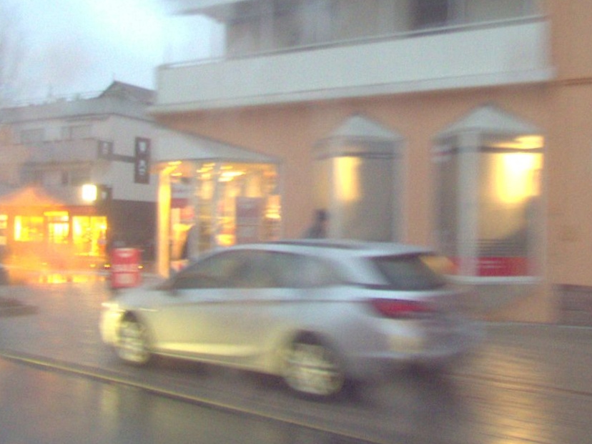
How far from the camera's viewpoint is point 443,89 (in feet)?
40.6

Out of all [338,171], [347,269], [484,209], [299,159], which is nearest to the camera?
[347,269]

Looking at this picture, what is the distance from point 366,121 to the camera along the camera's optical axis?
12892 millimetres

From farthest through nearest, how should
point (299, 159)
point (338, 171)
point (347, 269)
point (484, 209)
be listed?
point (299, 159) → point (338, 171) → point (484, 209) → point (347, 269)

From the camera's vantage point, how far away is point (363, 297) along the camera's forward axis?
6.32 m

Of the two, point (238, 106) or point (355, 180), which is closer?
point (355, 180)

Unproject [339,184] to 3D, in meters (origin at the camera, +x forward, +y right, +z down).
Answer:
(12.38, 0.75, -0.62)

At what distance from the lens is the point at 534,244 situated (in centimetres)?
1152

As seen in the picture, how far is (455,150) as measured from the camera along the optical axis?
12.2 m

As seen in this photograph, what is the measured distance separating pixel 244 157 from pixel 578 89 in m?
6.08

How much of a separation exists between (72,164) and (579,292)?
4019 cm

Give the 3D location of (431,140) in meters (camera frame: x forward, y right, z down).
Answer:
(12.51, 2.38, -1.39)

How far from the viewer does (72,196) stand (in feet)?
147

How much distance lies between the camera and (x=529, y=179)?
11485 millimetres

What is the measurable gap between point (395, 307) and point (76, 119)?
4359cm

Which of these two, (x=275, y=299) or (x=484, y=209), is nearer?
(x=275, y=299)

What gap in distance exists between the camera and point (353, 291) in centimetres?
641

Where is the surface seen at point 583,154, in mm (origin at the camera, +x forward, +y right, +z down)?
(11270, 4532, -1030)

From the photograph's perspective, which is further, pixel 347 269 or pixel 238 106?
pixel 238 106

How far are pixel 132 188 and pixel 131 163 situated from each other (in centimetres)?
158

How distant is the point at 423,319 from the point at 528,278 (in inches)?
224

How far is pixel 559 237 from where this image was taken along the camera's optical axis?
37.3ft

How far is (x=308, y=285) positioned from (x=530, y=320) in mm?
6156
